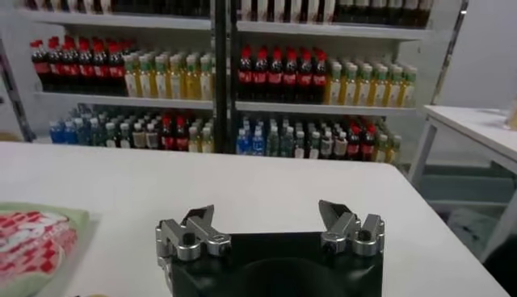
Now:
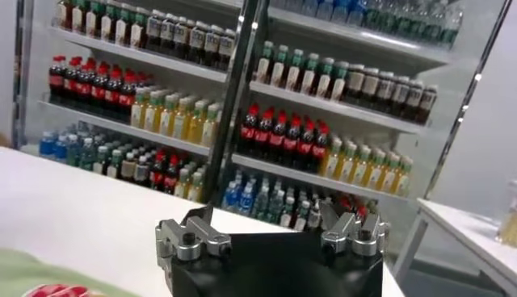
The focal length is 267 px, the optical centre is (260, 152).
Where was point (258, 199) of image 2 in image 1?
[269, 140]
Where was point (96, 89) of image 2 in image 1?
[84, 68]
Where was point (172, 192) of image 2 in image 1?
[187, 151]
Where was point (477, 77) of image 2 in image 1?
out of view
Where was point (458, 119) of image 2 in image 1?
[461, 12]
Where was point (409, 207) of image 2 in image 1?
[417, 115]
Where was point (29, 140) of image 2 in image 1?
[37, 132]
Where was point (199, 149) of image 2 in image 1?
[202, 105]
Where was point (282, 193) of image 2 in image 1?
[291, 129]
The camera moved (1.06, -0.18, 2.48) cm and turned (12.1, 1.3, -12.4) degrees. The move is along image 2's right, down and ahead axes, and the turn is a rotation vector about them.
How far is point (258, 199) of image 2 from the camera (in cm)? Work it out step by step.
In image 1: (269, 140)
Lens distortion: small
Without the rotation = (269, 140) rotated by (-12.1, -1.3, 12.4) degrees = (259, 198)
Shift in x = 259 - 258 = 1 px, too small to triangulate
Depth ≈ 134.7 cm
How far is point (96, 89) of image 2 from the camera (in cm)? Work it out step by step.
In image 1: (84, 68)
Lens distortion: small
Without the rotation = (84, 68) rotated by (-12.1, -1.3, 12.4) degrees = (101, 91)
Shift in x = 101 - 96 = 5 px, too small to triangulate
Depth ≈ 128.9 cm
